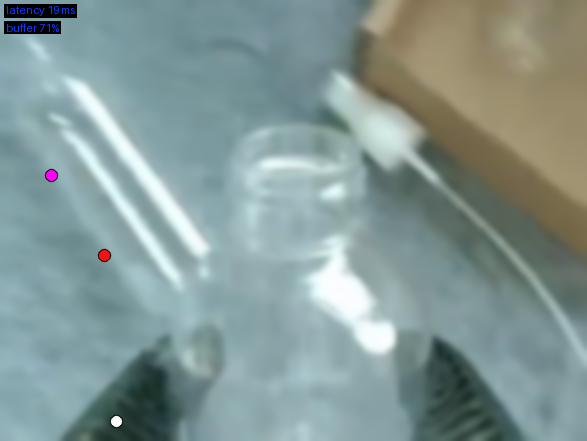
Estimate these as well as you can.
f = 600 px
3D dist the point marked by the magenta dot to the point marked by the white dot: 17.6 cm.
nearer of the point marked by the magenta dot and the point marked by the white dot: The point marked by the white dot.
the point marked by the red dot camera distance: 24.1 cm.
